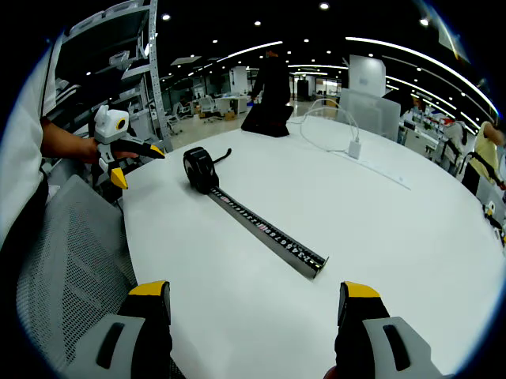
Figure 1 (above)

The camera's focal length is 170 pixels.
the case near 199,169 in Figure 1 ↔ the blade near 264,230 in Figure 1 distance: 0.17 m.
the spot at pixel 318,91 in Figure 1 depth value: 4.53 m.
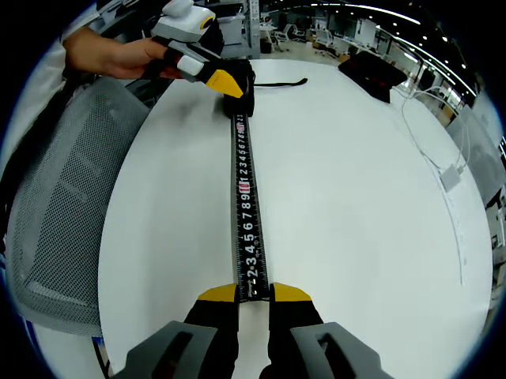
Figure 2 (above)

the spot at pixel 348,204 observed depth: 0.17 m.
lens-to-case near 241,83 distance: 0.19 m.
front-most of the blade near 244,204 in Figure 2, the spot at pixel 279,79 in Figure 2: The blade near 244,204 in Figure 2.
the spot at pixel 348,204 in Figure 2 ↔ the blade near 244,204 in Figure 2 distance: 0.12 m.
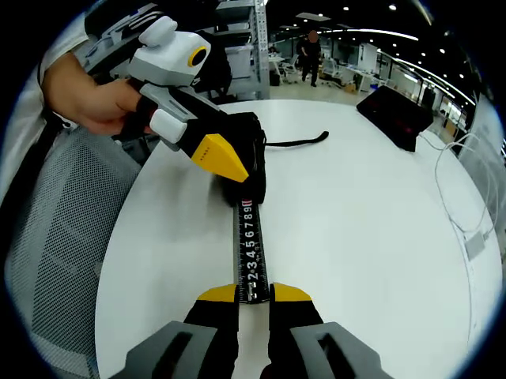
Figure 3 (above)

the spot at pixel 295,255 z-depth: 0.15 m.
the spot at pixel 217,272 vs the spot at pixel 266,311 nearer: The spot at pixel 266,311.
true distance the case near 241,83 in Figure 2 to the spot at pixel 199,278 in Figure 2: 0.24 m.
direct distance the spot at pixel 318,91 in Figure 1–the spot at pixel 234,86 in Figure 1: 2.88 m.
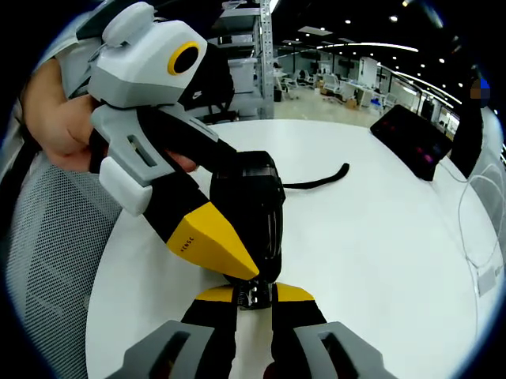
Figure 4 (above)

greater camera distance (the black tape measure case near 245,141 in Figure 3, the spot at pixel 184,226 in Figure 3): The spot at pixel 184,226 in Figure 3.
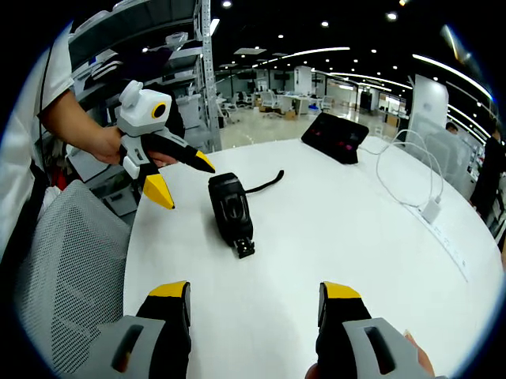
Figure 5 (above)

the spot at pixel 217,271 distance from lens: 0.20 m.
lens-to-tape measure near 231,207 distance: 0.21 m.
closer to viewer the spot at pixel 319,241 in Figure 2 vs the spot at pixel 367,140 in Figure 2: The spot at pixel 319,241 in Figure 2.
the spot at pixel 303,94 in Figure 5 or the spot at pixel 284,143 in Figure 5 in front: The spot at pixel 284,143 in Figure 5.
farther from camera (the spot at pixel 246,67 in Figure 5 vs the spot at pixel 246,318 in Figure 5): The spot at pixel 246,67 in Figure 5.
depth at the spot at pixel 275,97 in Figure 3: 2.29 m.
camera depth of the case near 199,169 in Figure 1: 0.30 m.
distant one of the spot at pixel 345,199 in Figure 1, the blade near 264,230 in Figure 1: The spot at pixel 345,199 in Figure 1.
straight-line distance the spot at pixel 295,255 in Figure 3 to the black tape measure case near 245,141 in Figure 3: 0.12 m.
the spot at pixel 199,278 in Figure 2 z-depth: 0.14 m.
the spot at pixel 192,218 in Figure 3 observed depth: 0.18 m.
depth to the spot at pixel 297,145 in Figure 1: 0.50 m.
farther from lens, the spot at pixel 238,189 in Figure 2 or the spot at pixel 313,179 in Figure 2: The spot at pixel 313,179 in Figure 2.
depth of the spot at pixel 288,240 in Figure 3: 0.16 m.
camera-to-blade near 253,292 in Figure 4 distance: 0.11 m.
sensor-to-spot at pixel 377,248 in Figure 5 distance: 0.21 m.
